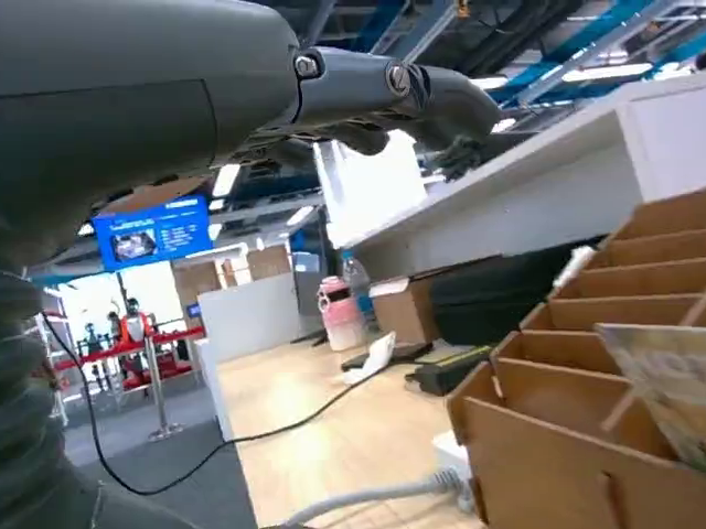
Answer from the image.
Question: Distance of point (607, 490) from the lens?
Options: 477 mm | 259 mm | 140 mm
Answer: 140 mm

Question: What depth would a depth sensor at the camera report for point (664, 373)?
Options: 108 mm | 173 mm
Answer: 108 mm

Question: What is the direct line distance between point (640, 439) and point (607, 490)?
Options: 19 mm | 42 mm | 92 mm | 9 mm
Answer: 19 mm

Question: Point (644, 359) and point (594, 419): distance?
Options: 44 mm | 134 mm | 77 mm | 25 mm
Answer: 77 mm

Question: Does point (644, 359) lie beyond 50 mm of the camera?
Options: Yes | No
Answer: Yes

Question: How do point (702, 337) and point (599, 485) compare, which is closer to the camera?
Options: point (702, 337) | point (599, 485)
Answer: point (702, 337)

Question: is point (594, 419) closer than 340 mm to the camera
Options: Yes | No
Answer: Yes

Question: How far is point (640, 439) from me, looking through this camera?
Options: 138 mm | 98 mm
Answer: 138 mm

